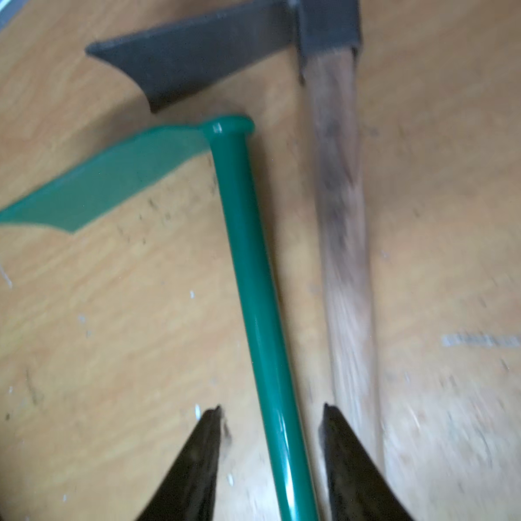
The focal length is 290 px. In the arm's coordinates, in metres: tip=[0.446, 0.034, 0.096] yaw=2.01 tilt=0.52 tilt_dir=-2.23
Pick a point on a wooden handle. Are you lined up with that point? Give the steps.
Wooden handle: at (329, 69)
Spot straight below the gripper: (299, 348)
Gap right in the picture ≈ 0.018 m
Gap up in the picture ≈ 0.135 m
Picture right, in the arm's axes = (cos(yaw), sin(yaw)) = (cos(2.01), sin(2.01)) = (-0.425, 0.905)
Picture up, in the arm's axes = (-sin(yaw), cos(yaw)) = (-0.905, -0.425)
Move = gap right × picture right + gap up × picture up = 0.018 × (-0.425, 0.905) + 0.135 × (-0.905, -0.425) = (-0.130, -0.041) m
Goal = tip + move = (0.446, 0.034) + (-0.130, -0.041) = (0.316, -0.007) m
Distance to move = √((-0.130)² + (-0.041)²) = 0.136 m
Lined up (within 0.02 m)? 0.136 ≥ 0.02, so no
